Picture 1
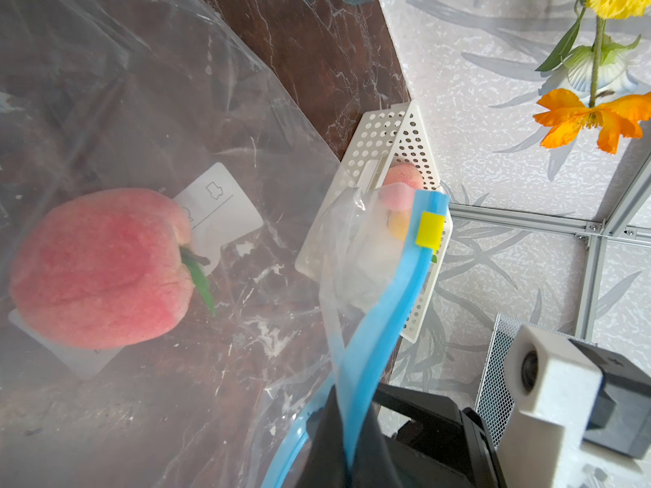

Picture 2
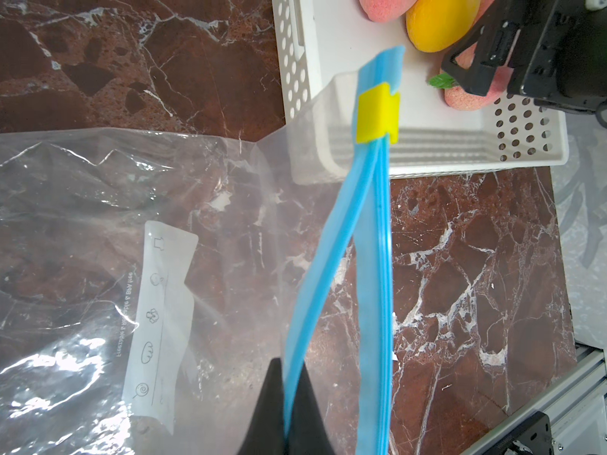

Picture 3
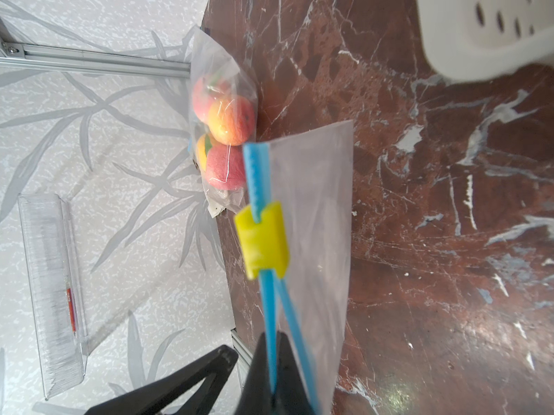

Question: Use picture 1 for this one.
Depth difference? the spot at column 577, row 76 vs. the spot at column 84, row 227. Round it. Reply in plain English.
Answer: That's about 8 centimeters.

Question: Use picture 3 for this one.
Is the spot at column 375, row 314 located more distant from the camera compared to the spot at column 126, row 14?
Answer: No.

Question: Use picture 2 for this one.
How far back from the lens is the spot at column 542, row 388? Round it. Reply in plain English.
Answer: It's about 43 centimeters away.

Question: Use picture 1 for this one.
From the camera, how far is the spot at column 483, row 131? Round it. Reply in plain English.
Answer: It's 55 centimeters away.

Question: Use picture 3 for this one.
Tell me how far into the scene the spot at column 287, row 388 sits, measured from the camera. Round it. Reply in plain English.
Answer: Approximately 6 centimeters.

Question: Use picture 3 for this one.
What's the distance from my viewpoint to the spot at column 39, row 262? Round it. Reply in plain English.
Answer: The depth is 50 centimeters.

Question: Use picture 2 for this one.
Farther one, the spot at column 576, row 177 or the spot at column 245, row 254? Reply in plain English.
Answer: The farther one is the spot at column 576, row 177.

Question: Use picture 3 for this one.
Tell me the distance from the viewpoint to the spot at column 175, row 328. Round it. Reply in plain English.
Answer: That's 62 centimeters.

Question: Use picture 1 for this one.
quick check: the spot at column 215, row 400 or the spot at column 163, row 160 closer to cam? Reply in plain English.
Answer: Going with the spot at column 163, row 160.

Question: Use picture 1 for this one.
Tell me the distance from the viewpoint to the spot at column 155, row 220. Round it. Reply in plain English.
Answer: That's 22 centimeters.

